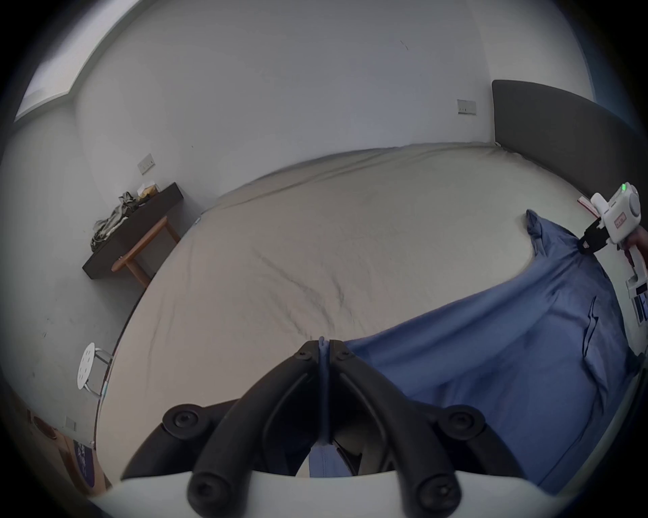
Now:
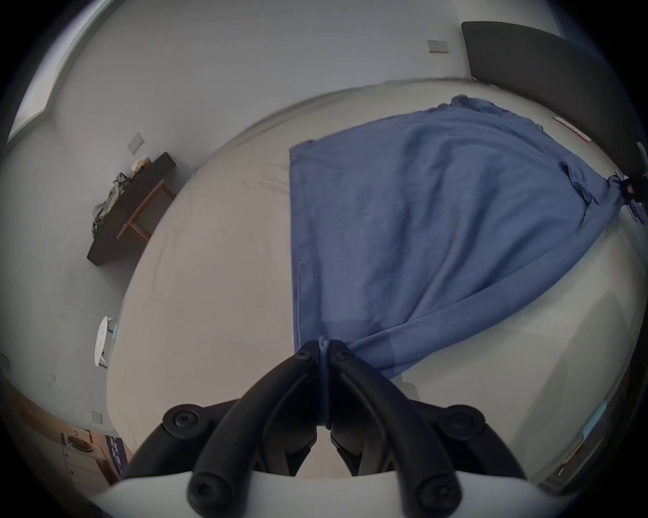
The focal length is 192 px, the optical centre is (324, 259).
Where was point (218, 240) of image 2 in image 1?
[217, 376]
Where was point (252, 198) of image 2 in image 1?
[256, 329]
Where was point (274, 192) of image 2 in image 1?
[283, 335]
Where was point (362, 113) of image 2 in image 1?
[391, 205]
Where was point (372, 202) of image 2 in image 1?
hidden
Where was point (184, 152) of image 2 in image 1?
[192, 188]
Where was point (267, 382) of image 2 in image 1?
on the gripper
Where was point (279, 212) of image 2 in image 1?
hidden
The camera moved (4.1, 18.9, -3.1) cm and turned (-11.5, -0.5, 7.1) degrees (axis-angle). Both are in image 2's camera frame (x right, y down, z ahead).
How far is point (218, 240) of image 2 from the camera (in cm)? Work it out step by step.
Same point in image 1: (217, 376)
Lens distortion: too large to triangulate
Estimated depth: about 30.6 cm
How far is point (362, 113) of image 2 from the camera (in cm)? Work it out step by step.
Same point in image 1: (391, 205)
Lens distortion: too large to triangulate
Estimated depth: about 47.2 cm
